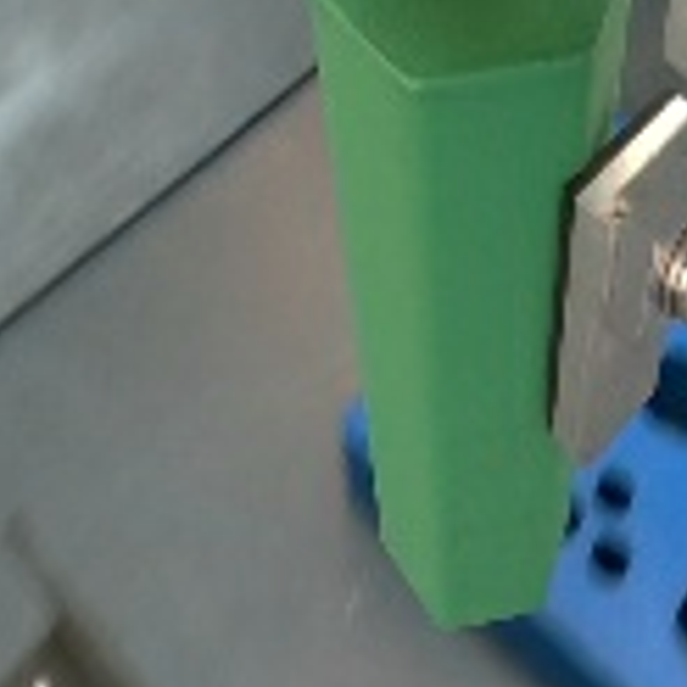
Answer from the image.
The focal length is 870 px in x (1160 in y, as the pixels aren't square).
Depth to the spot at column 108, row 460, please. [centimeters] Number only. 49.1
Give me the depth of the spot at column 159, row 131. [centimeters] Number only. 58.4
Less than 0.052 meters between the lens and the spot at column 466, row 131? No
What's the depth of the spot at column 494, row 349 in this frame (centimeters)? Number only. 12.2
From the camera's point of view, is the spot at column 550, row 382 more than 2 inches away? Yes
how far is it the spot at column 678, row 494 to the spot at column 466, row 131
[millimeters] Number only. 327
